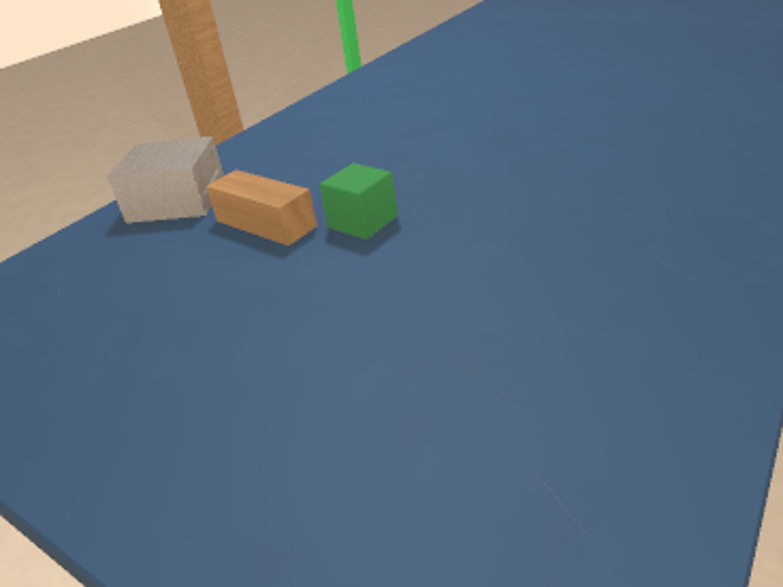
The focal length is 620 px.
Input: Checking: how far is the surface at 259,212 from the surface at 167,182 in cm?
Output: ~10 centimeters
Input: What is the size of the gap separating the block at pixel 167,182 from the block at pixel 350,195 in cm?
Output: ~12 centimeters
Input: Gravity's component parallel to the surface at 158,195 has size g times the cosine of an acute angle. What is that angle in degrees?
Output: ~0°
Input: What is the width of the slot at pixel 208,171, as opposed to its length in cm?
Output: ~2 centimeters
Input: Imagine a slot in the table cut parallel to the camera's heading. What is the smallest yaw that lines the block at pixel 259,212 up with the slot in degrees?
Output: ~48°
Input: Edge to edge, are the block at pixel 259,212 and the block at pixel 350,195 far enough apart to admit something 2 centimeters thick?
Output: No
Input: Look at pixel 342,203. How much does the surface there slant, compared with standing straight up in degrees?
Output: ~0°
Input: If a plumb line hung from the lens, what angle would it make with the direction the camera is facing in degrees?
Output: ~54°
